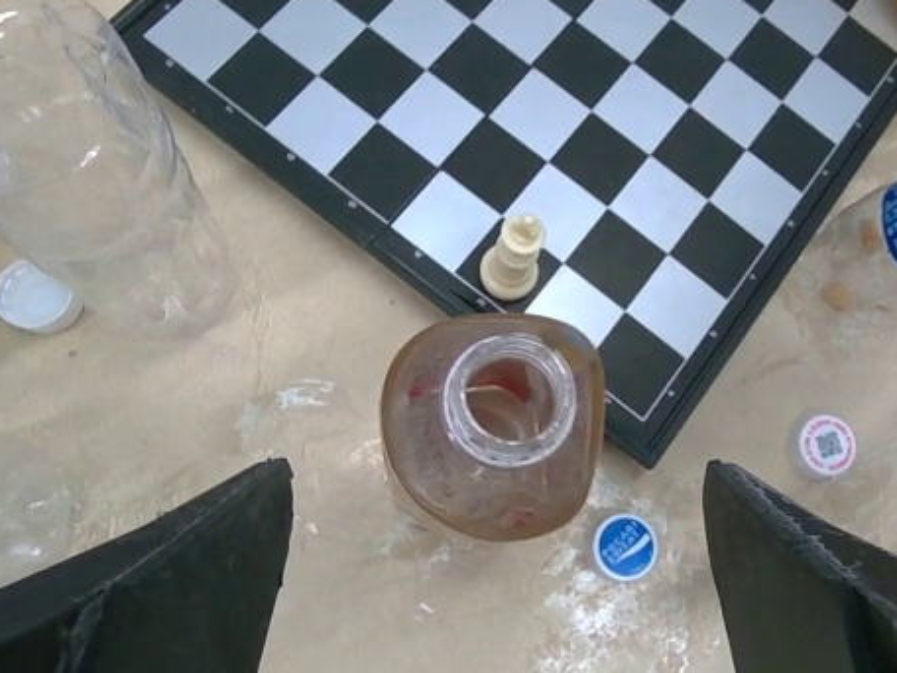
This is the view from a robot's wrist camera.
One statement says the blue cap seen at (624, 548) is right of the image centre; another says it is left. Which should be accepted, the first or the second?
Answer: the first
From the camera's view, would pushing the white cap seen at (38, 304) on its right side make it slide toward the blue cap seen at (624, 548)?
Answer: no
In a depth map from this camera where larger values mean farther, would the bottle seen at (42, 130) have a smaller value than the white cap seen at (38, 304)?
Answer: yes
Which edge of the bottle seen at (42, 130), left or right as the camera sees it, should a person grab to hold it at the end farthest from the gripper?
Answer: left
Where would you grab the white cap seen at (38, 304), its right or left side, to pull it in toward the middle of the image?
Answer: right
